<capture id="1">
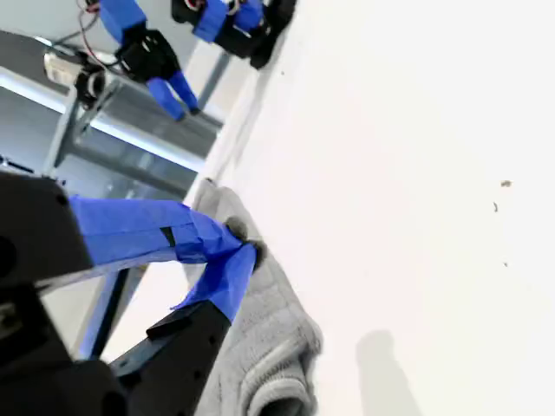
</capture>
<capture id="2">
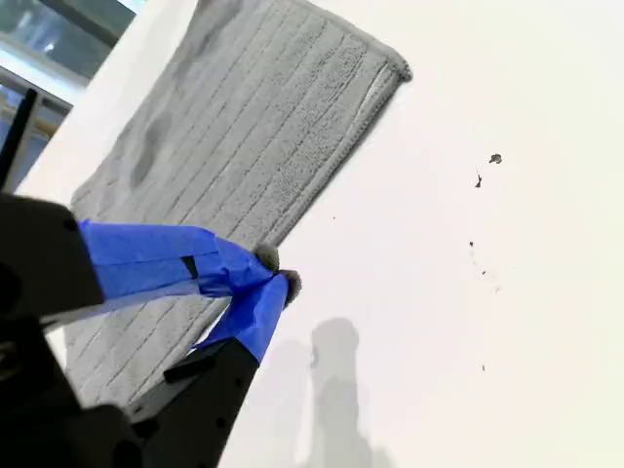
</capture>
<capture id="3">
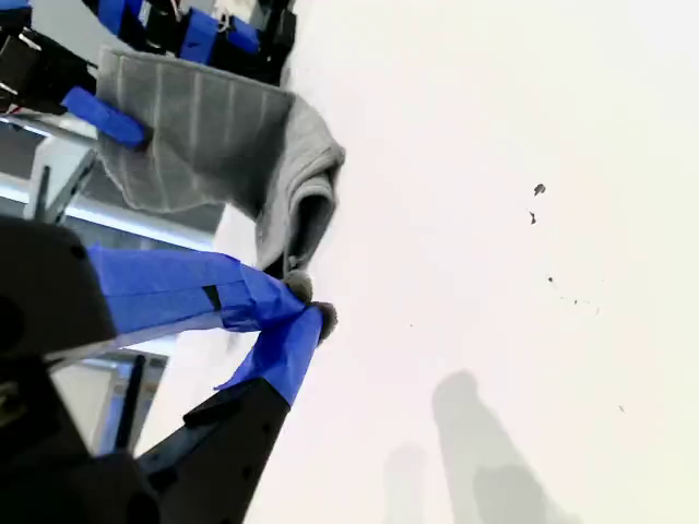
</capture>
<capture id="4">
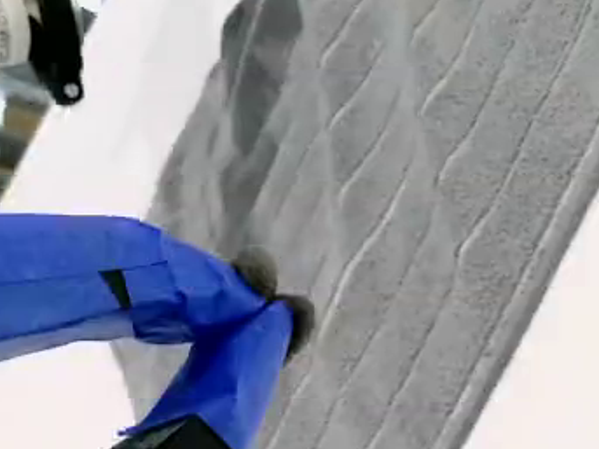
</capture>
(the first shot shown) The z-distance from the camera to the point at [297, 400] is 6 inches.
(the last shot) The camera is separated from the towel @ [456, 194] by 10 inches.
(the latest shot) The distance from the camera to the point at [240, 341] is 5 inches.
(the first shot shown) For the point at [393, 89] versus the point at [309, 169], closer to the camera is the point at [393, 89].
